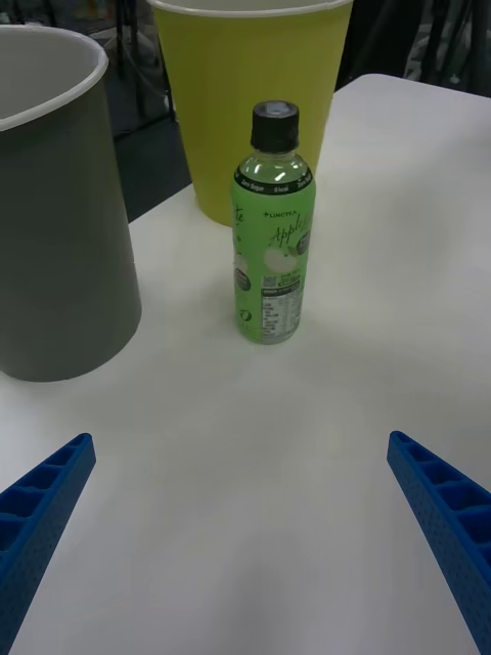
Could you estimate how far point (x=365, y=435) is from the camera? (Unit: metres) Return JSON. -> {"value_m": 0.331}
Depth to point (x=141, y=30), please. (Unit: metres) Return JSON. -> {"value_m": 2.905}
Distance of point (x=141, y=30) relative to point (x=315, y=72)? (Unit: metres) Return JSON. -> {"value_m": 3.291}
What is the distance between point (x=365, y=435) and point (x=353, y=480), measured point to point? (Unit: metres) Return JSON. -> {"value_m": 0.040}
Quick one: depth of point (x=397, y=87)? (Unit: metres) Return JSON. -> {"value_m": 0.802}
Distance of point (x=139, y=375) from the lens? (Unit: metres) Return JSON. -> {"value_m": 0.374}
